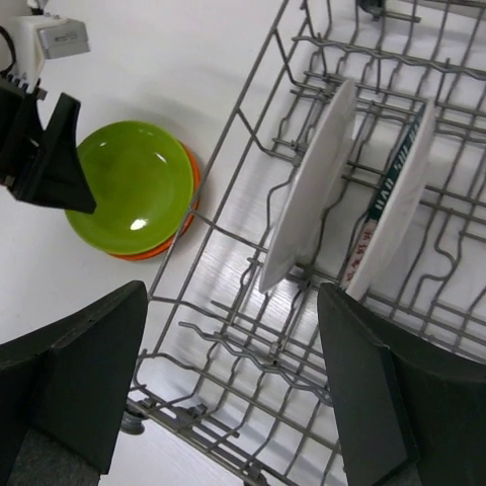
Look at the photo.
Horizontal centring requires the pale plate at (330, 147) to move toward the left.
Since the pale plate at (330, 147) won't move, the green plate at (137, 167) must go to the right in the image to meet it.
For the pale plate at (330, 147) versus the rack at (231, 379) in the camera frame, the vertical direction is up.
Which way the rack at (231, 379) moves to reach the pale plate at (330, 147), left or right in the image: right.
